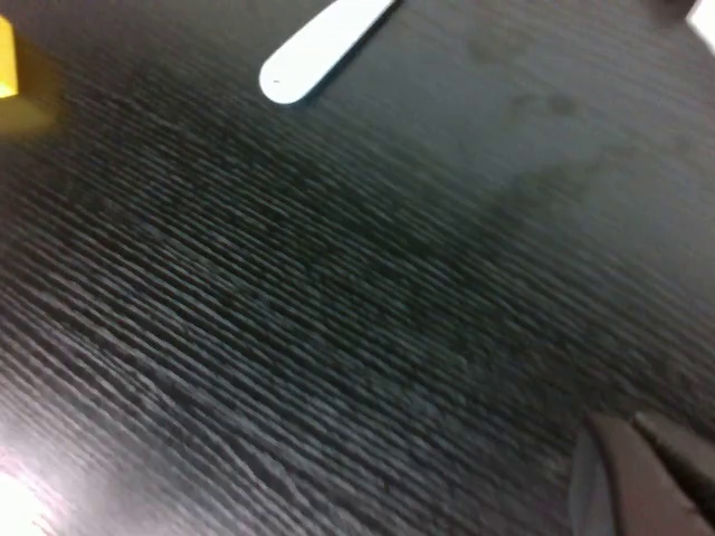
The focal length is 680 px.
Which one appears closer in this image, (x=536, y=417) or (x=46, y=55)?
(x=536, y=417)

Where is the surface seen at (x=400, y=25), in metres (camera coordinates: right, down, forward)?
(0.018, -0.106, 0.280)

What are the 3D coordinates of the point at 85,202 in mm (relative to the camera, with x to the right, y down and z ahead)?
(-113, -33, 285)

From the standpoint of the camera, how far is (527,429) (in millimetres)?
249

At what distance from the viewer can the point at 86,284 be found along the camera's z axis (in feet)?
0.918

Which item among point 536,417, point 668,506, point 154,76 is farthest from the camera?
point 154,76

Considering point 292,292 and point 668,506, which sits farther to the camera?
point 292,292

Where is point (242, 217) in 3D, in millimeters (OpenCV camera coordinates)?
(-46, -27, 275)

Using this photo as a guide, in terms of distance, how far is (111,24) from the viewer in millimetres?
296

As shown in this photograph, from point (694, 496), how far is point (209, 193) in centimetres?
22.4

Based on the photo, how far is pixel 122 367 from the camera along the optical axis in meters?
0.273

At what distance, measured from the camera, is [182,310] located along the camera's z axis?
273 mm

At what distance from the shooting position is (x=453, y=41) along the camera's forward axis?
27.6 cm

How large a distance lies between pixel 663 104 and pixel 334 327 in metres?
0.152

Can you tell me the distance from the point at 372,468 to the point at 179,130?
0.158 meters

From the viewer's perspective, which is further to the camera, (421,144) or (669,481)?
(421,144)

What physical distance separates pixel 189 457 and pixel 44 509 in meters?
0.063

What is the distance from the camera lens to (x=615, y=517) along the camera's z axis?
8.6cm

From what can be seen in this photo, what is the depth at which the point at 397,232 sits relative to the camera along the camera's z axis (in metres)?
0.266

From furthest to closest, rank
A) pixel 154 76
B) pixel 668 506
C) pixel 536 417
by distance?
pixel 154 76 > pixel 536 417 > pixel 668 506

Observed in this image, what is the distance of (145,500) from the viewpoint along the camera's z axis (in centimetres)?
26.5

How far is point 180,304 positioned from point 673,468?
0.212 metres

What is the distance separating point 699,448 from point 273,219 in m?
0.198
